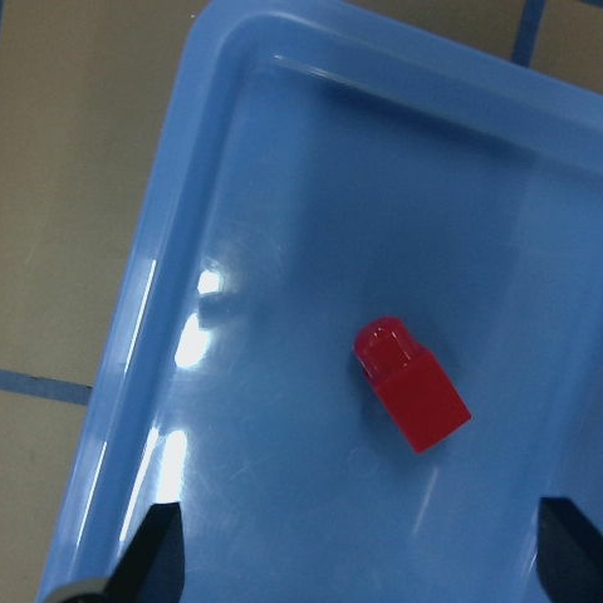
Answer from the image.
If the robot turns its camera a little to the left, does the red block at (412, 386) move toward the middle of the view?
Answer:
no
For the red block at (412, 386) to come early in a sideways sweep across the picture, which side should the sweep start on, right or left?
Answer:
right
